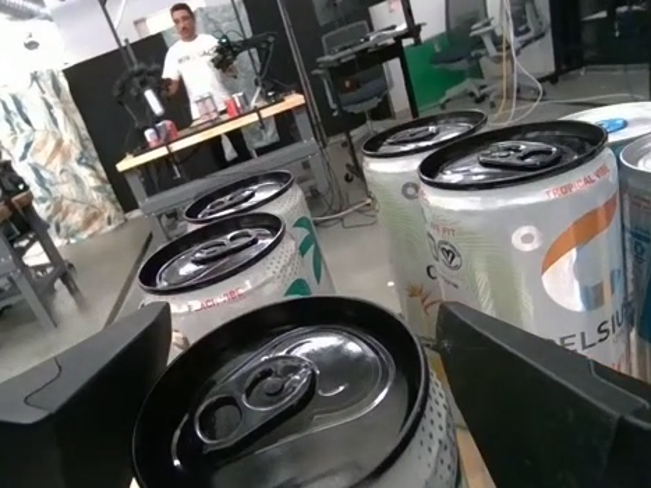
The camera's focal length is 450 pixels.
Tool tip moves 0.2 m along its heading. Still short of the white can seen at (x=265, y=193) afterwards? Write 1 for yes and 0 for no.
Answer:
0
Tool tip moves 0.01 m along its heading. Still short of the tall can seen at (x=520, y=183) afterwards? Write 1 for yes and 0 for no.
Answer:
1
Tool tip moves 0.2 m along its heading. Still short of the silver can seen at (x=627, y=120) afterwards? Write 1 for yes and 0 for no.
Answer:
0
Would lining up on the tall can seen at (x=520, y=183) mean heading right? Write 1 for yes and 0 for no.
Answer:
1
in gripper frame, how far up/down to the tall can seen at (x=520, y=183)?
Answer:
0.028 m up.
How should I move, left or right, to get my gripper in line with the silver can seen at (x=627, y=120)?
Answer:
Right.
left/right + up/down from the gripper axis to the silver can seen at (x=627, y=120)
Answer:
0.146 m right / 0.039 m up.
